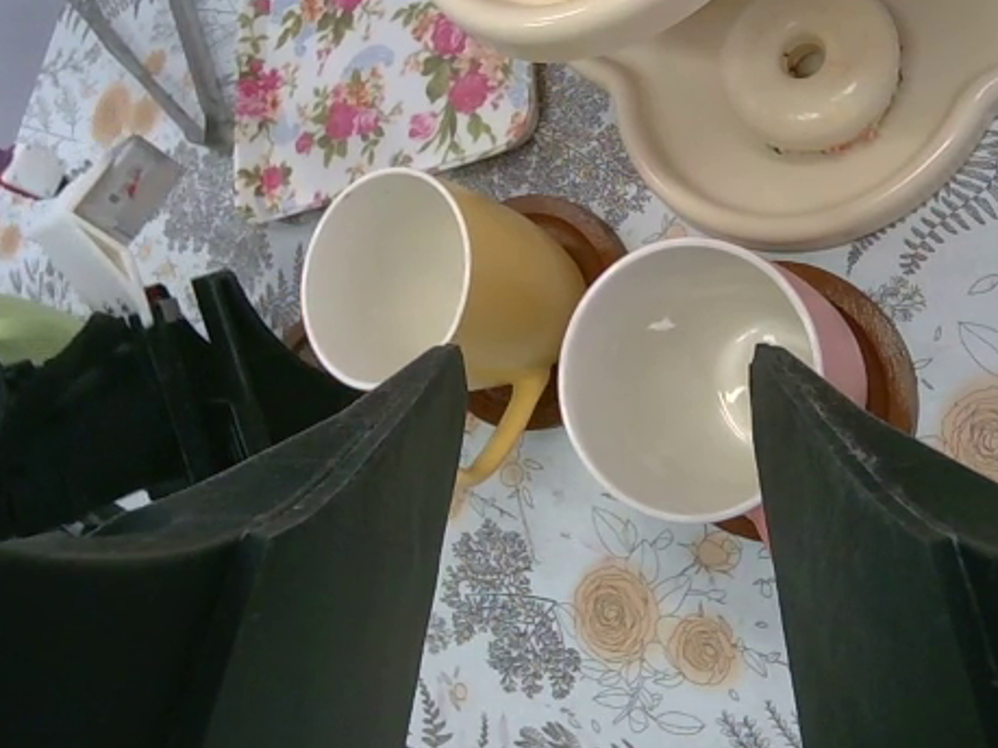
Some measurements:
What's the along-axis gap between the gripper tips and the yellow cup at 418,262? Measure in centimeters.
That'd be 13.9 centimetres.
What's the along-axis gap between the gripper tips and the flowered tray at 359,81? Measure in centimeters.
That'd be 30.7 centimetres.
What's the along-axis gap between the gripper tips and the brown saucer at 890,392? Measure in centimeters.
That'd be 8.2 centimetres.
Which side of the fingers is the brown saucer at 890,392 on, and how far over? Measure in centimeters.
Roughly 10.3 centimetres to the right for the brown saucer at 890,392.
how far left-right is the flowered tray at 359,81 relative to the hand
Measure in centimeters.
Something like 14.5 centimetres to the left.
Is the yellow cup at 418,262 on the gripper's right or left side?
Left, I think.
